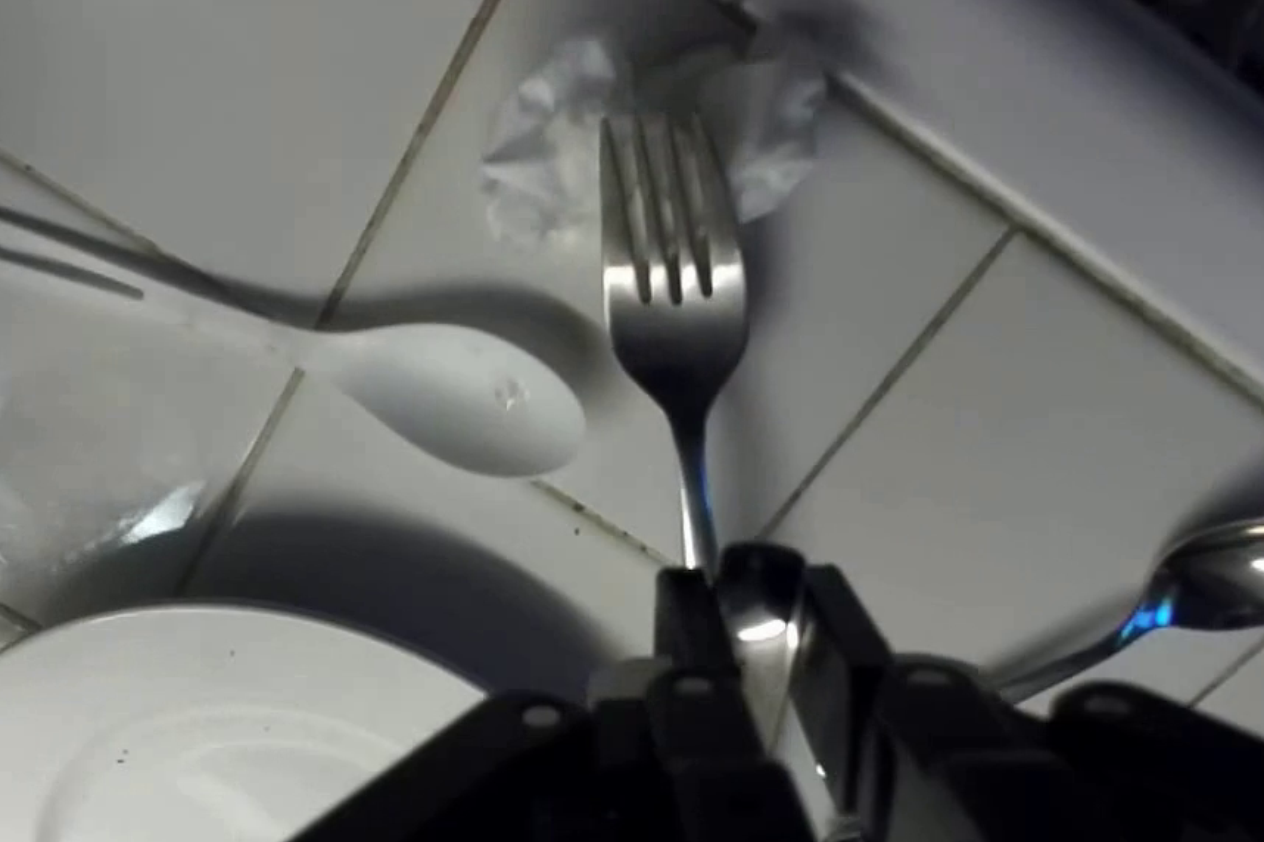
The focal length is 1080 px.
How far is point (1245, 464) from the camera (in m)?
0.230
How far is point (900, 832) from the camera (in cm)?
11.9
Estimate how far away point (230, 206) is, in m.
0.232
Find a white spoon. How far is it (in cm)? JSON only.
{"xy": [445, 380], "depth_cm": 23.6}
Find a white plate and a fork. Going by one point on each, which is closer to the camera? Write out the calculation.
White plate: at (151, 741), depth: about 28.3 cm
Fork: at (668, 218), depth: about 20.1 cm
Compare the depths: 20.1 < 28.3
Answer: fork
